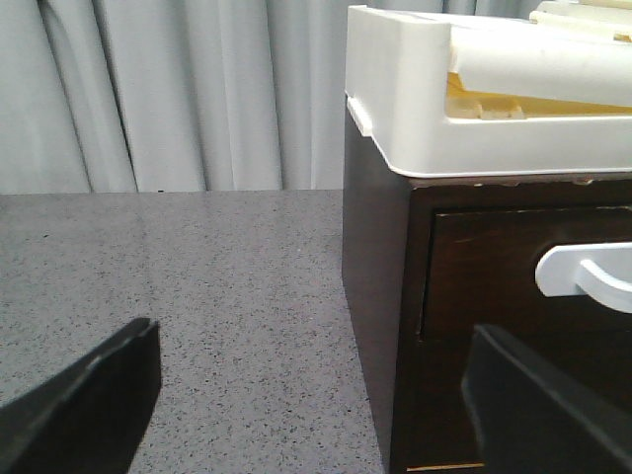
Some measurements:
Query: For alignment with the drawer seen at (486, 254), would you move the gripper left or right?
Result: Right.
Query: What's the z-distance of the drawer seen at (486, 254) from the camera?
Result: About 10.0 in.
